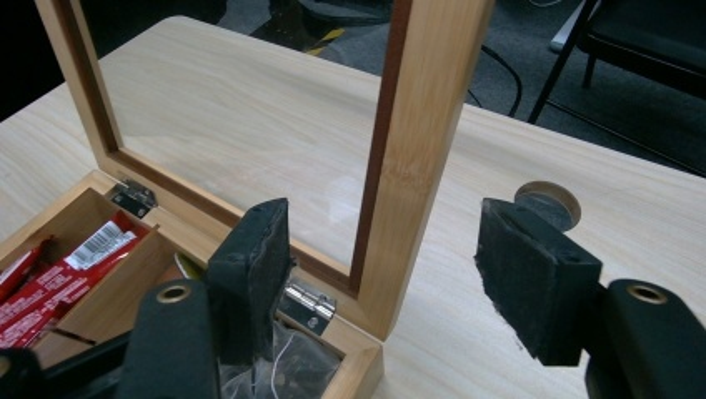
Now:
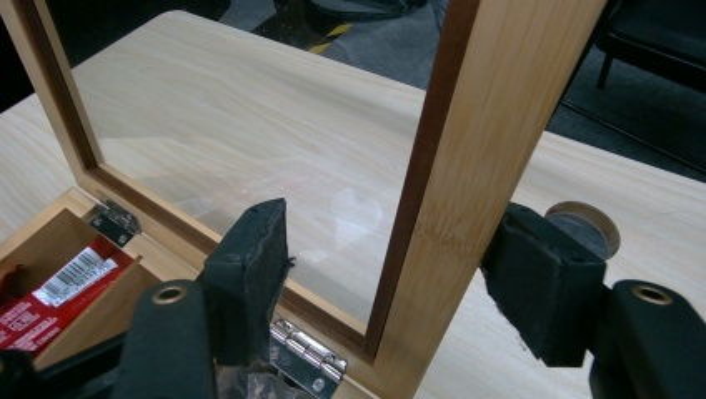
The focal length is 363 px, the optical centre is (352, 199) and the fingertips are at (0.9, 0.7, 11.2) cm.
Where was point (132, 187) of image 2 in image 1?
[150, 166]
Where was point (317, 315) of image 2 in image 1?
[311, 262]
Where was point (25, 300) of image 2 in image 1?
[58, 264]
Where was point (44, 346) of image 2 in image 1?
[76, 301]
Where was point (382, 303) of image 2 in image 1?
[360, 246]
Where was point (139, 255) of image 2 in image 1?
[156, 224]
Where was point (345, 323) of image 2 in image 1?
[334, 268]
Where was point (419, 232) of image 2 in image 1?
[385, 173]
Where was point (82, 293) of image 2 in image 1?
[107, 259]
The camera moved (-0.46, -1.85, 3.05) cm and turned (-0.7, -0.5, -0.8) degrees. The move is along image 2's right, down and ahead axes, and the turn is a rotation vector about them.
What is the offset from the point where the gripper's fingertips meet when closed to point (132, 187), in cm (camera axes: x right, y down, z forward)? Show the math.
Same point in image 1: (150, 166)
Lens distortion: small
Without the rotation = (150, 166) rotated by (0.7, 0.5, 0.8) degrees = (154, 159)
Disparity in y = 159 − 187 = -28 px
Pixels from centre = 159 − 199 = -40 px
Depth = (focal length × move down − pixels from centre × move ahead) / disparity = (363 × (-1.85) − (-40) × 3.05) / (-28) = (-671.55 − (-122)) / (-28) = -549.55 / (-28) = 19.6 cm
Right of the camera = (x − centre x) × depth / focal length = (132 − 352) × 19.6 / 363 = -11.9 cm
Down from the camera = (y − centre y) × depth / focal length = (187 − 199) × 19.6 / 363 = -0.6 cm
From the fingertips = (right, down, depth) − fingertips = (-11.9, -0.6, 19.6) − (0.9, 0.7, 11.2) = (-12.8, -1.3, 8.4) cm
Would closing now pinch that exact spot? no
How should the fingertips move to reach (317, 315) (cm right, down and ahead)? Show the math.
Same point in image 1: (311, 262)
Lens distortion: small
Without the rotation = (311, 262) rotated by (0.7, 0.5, 0.8) degrees = (313, 257)
Disparity in y = 257 − 315 = -58 px
Pixels from centre = 257 − 199 = 58 px
Depth = (focal length × move down − pixels from centre × move ahead) / disparity = (363 × (-1.85) − 58 × 3.05) / (-58) = (-671.55 − 176.9) / (-58) = -848.45 / (-58) = 14.6 cm
Right of the camera = (x − centre x) × depth / focal length = (317 − 352) × 14.6 / 363 = -1.4 cm
Down from the camera = (y − centre y) × depth / focal length = (315 − 199) × 14.6 / 363 = 4.7 cm
From the fingertips = (right, down, depth) − fingertips = (-1.4, 4.7, 14.6) − (0.9, 0.7, 11.2) = (-2.3, 4.0, 3.4) cm
Would closing now pinch that exact spot? no
